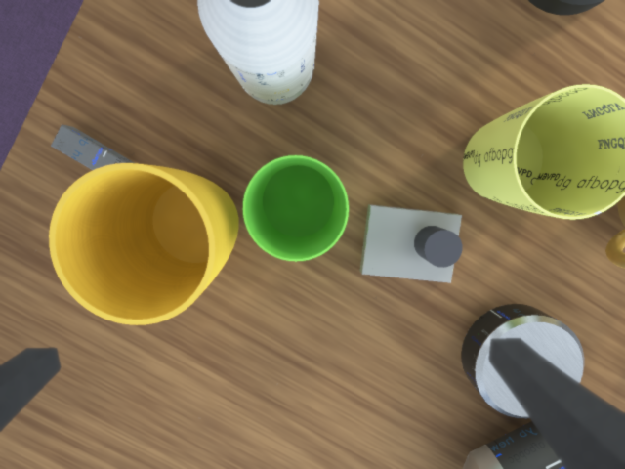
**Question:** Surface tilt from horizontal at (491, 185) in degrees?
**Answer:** Approximately 86 deg.

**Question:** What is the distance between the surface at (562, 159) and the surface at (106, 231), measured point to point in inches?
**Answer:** Approximately 13 in.

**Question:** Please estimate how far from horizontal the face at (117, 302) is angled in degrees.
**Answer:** Approximately 90 deg.

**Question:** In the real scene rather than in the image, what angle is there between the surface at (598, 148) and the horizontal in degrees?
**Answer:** Approximately 86 deg.

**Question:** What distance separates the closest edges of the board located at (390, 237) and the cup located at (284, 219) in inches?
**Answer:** Approximately 1 in.

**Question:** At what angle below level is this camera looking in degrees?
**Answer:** Approximately 82 deg.

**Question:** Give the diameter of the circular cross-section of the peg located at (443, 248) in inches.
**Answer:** Approximately 1 in.

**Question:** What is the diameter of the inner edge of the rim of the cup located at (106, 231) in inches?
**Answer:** Approximately 3 in.

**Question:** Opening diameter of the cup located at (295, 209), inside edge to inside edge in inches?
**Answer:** Approximately 2 in.

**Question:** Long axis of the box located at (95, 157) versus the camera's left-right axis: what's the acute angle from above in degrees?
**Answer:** Approximately 31 deg.

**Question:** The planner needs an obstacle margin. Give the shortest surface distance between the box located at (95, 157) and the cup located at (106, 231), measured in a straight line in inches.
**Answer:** Approximately 1 in.

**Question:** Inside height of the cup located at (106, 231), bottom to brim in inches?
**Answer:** Approximately 4 in.

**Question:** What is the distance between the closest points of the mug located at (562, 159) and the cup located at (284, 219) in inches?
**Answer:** Approximately 4 in.

